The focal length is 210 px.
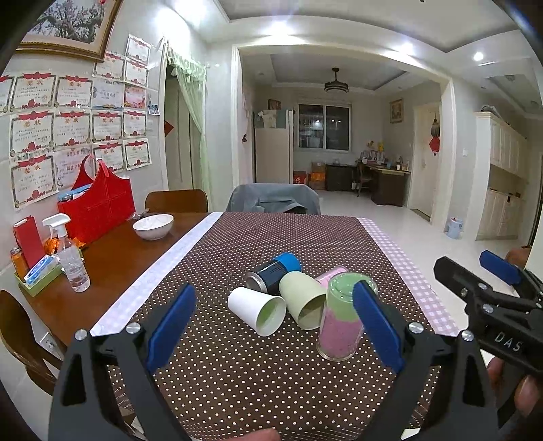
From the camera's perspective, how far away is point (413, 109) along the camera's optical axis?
2991 millimetres

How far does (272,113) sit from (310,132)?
1545mm

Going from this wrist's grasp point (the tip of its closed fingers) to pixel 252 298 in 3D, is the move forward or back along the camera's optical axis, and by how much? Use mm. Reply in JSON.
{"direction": "forward", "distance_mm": 200}

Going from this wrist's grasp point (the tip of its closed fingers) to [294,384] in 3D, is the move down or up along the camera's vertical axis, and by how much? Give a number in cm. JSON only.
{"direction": "down", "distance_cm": 18.7}

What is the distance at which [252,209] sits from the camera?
1140 millimetres

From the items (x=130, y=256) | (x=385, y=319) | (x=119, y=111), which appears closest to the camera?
(x=385, y=319)

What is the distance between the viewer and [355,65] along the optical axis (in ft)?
8.873

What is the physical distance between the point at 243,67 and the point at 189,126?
1.398 metres

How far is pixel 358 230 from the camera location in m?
0.738

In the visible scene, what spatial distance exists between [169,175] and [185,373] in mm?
2515

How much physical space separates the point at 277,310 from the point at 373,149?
18.138ft

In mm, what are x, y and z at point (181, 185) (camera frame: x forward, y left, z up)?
(2397, 1145, 529)

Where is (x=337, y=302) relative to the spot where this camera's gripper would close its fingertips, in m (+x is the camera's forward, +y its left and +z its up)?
(0.104, -0.079, -0.057)

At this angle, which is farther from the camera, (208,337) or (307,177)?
(307,177)

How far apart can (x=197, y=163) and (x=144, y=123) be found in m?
1.181

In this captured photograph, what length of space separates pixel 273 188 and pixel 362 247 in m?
0.686

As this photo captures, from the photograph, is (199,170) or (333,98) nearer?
(199,170)

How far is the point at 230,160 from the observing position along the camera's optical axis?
8.031 ft

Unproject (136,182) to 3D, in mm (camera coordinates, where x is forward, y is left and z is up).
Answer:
(1206, 948, 311)

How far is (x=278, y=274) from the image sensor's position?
411 mm

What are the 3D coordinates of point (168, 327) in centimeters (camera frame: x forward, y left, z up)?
(7.6, 4.6, -4.4)

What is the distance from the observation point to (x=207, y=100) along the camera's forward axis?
214.8 cm

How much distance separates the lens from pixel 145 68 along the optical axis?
0.999 meters

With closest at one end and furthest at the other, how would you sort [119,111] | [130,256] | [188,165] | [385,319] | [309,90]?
[385,319] → [130,256] → [119,111] → [188,165] → [309,90]

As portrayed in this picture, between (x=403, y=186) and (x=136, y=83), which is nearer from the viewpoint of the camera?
(x=136, y=83)

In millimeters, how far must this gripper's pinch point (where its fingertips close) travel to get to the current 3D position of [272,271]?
283

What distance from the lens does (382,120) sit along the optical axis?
14.407 ft
